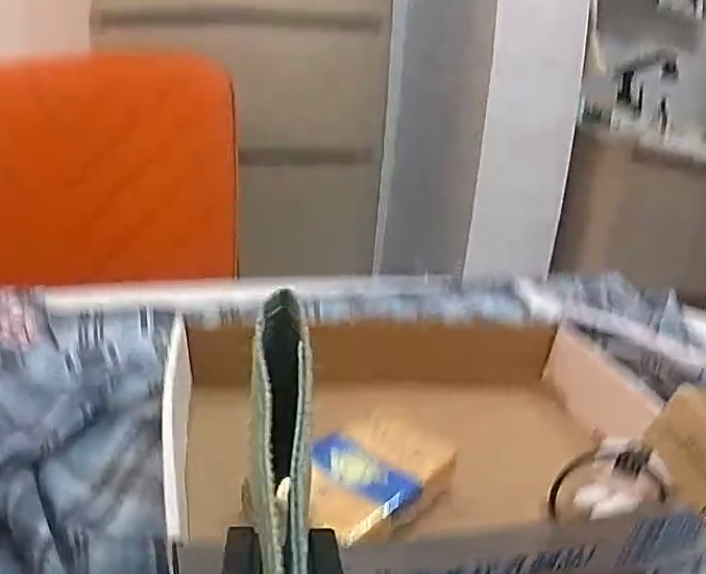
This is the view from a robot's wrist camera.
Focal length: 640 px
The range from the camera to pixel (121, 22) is ninety-three centimetres.
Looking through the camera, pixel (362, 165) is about one hundred sixteen centimetres away.
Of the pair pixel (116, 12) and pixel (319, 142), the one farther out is pixel (319, 142).
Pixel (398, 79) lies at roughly one hundred sixty-seven centimetres from the camera.
